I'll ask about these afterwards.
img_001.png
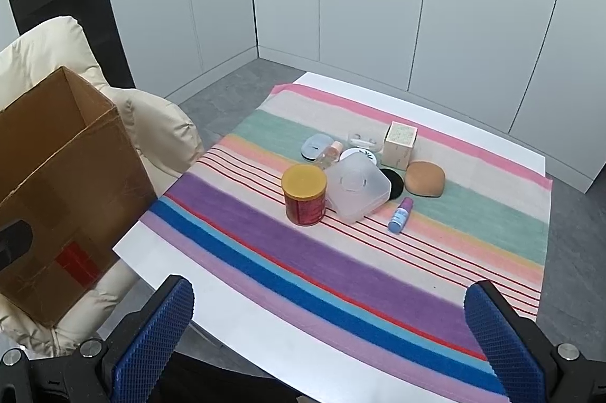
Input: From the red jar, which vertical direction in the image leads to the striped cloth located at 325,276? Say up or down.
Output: down
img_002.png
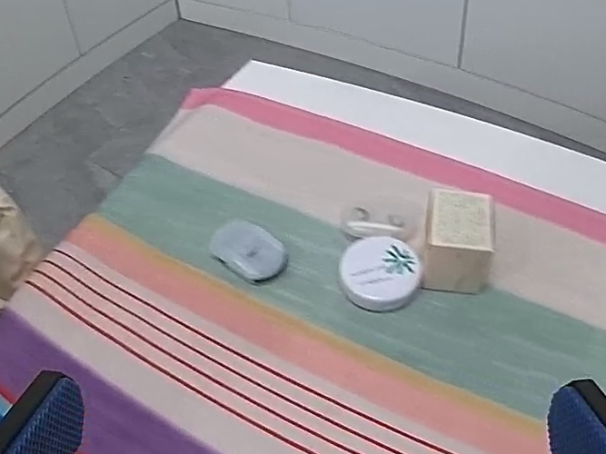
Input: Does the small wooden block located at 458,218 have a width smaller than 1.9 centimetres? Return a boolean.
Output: false
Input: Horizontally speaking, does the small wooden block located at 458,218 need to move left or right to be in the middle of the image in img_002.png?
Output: left
